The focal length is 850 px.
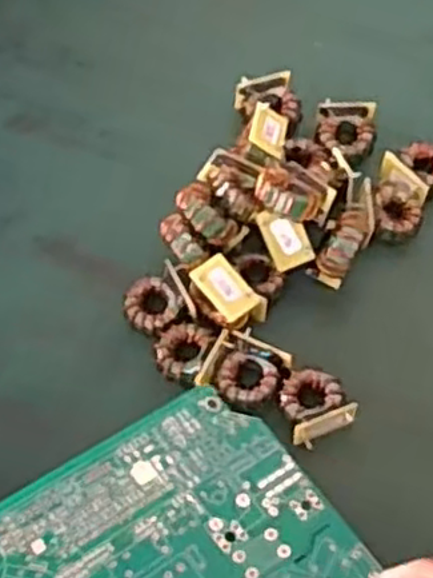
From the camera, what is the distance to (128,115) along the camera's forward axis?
56.0cm

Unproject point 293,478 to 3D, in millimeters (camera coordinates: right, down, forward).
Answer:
(37, 92, 405)

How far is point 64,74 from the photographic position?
580 millimetres

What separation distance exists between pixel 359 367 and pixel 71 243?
185mm

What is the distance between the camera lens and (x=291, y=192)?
1.534ft

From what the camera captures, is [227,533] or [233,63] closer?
[227,533]

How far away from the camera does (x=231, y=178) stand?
48.8 cm

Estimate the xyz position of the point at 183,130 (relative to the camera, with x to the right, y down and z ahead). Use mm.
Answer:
(-21, -98, 552)

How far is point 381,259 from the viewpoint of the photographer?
0.513 m

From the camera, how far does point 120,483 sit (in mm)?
394

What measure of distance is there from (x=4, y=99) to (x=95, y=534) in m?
0.312

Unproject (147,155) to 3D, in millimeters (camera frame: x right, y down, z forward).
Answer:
(-42, -81, 542)

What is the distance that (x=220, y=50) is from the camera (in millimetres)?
586

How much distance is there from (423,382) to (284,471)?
0.368ft

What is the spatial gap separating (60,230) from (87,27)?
0.521 ft

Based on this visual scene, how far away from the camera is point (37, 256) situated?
0.515 metres

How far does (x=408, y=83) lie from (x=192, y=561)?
348 mm

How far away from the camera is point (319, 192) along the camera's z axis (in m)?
0.476

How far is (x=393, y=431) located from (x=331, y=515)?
8.1 cm
